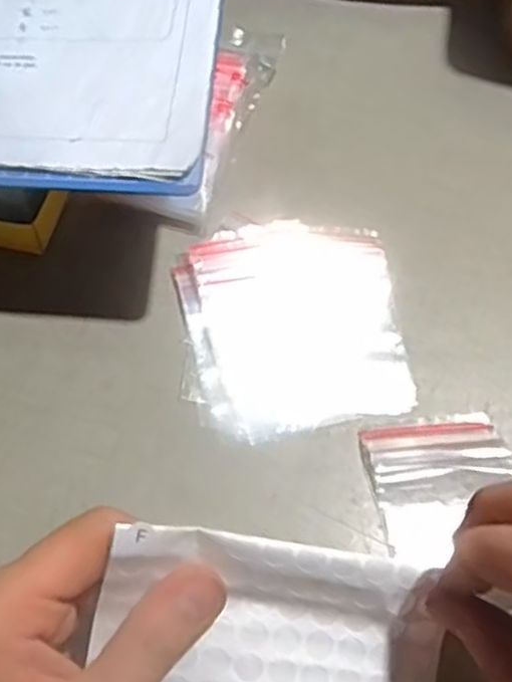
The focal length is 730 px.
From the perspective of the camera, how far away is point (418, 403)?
0.350 meters

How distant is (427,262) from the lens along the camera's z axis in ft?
1.273

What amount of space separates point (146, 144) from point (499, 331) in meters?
0.194

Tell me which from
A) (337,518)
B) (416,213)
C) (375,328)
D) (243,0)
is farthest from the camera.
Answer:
(243,0)

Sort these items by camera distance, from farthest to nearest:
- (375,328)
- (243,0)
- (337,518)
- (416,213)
(243,0) > (416,213) > (375,328) > (337,518)

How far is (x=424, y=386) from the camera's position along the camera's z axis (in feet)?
1.163

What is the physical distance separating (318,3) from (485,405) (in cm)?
31.4

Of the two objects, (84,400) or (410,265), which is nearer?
(84,400)

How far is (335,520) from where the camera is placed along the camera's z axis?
0.318 metres

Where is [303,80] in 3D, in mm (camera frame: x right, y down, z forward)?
(28, -160, 456)

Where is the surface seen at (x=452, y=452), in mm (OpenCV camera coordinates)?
(86, 50, 335)

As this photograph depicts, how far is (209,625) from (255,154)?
10.70 inches

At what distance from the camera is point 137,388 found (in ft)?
1.144

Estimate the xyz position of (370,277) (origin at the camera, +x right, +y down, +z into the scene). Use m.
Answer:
(0.057, -0.032, 0.380)

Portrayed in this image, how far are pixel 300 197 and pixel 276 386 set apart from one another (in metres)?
0.121

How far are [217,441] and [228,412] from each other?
0.015 meters

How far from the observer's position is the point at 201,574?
0.803 feet

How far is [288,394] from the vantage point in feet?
1.134

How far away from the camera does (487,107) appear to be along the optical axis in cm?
45.6

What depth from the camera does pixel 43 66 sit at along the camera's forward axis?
349 mm

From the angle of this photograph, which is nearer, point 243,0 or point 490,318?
point 490,318

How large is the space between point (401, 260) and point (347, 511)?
0.138m

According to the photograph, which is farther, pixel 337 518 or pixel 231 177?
pixel 231 177
